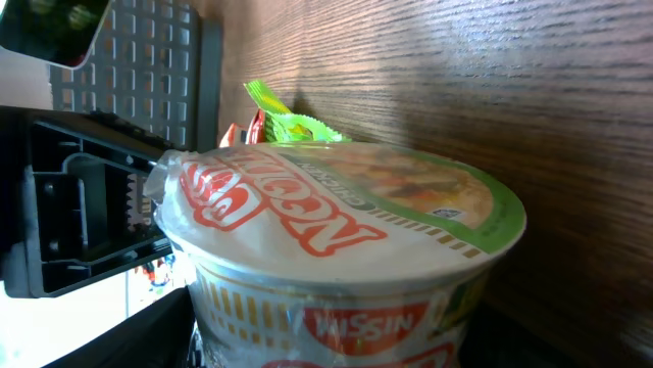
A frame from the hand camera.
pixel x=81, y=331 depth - 2.34 metres
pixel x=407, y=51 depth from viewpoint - 0.14 metres
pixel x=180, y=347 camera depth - 0.08 metres
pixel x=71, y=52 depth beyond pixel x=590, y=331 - 0.06 metres
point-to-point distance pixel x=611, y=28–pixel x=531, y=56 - 0.02 metres
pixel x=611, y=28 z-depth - 0.08 metres
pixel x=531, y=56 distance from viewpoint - 0.09 metres
